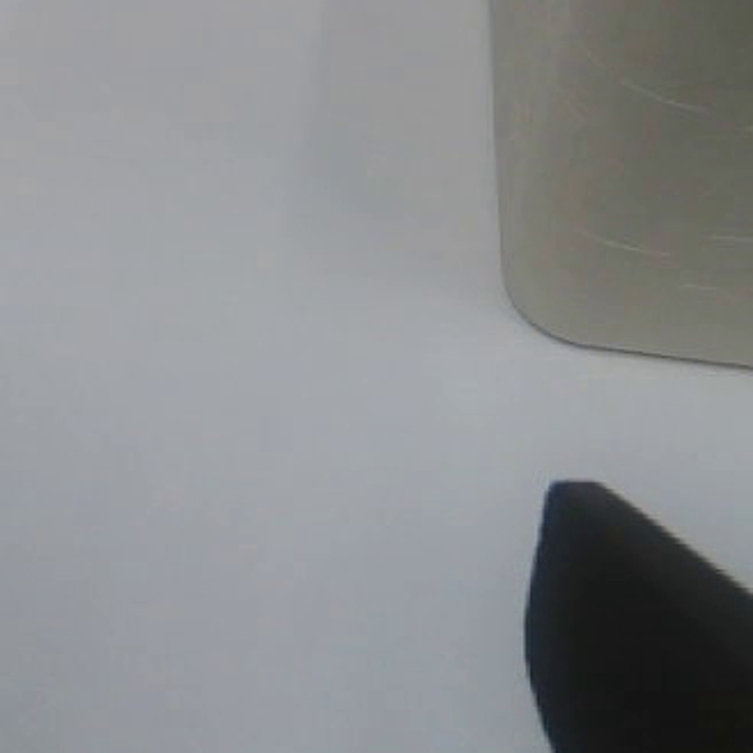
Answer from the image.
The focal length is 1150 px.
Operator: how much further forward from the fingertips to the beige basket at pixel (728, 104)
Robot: Close to 8.9 in.
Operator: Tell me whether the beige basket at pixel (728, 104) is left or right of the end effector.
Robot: Should be right.
